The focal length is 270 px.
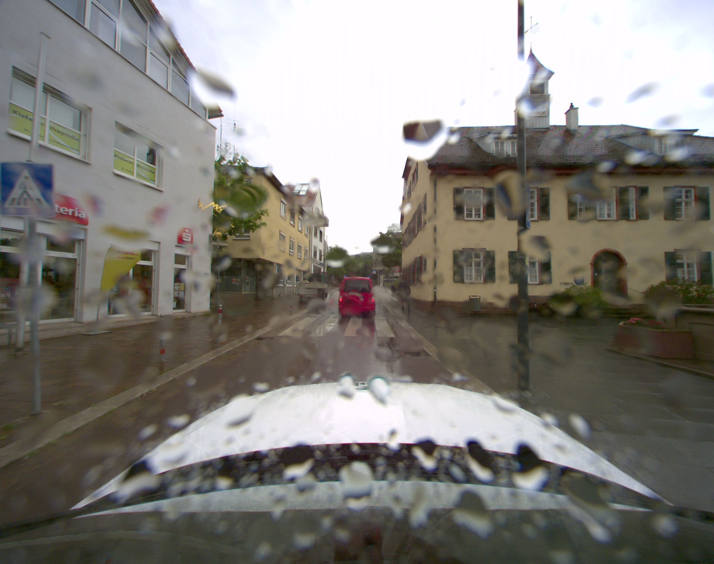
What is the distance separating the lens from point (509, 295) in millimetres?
12824

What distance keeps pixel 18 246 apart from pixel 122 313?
2.98m

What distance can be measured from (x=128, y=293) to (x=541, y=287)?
16862 millimetres

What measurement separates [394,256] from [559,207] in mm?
18141

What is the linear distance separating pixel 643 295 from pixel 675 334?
34.8 feet

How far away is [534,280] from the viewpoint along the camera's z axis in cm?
1296

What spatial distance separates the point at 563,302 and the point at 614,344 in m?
6.88

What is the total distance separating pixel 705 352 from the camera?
15.8ft

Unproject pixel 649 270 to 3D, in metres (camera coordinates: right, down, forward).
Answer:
(13.65, -0.46, 12.68)

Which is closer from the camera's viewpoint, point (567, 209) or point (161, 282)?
point (161, 282)

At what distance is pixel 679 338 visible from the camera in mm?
5001

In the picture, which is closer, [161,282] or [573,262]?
[161,282]

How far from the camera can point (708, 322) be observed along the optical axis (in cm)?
476

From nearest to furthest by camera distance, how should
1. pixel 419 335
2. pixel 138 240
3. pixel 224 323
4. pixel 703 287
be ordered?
1. pixel 224 323
2. pixel 419 335
3. pixel 138 240
4. pixel 703 287

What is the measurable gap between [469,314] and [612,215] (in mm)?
8639

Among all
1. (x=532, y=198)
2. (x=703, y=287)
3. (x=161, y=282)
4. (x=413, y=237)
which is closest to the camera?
(x=532, y=198)

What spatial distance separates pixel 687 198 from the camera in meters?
12.9

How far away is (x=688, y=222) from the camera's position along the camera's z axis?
12.7 metres

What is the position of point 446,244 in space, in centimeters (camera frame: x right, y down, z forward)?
(413, -171, 1306)

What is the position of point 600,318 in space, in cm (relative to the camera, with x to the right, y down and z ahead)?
(1023, 161, 1146)

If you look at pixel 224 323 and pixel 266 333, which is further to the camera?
pixel 266 333

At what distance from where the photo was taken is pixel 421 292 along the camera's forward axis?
14792 mm

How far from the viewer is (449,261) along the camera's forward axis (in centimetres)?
1302
